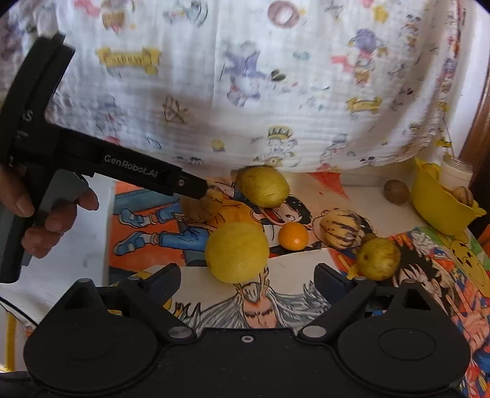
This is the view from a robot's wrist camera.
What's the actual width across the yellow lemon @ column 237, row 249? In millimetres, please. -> 56 millimetres
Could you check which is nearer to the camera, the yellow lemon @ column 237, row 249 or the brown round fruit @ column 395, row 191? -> the yellow lemon
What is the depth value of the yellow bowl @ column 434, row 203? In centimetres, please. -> 34.5 centimetres
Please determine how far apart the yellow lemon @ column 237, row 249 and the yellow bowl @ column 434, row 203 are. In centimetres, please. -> 41.5 centimetres
